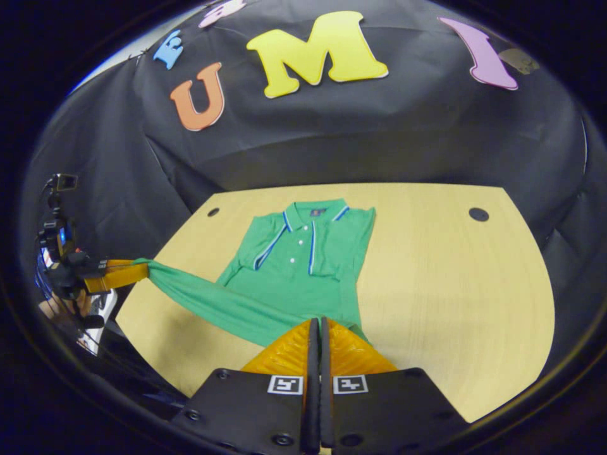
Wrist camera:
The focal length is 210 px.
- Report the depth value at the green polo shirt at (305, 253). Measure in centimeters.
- 43.0cm.
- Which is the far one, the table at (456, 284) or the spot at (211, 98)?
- The spot at (211, 98).
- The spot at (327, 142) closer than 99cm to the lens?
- Yes.
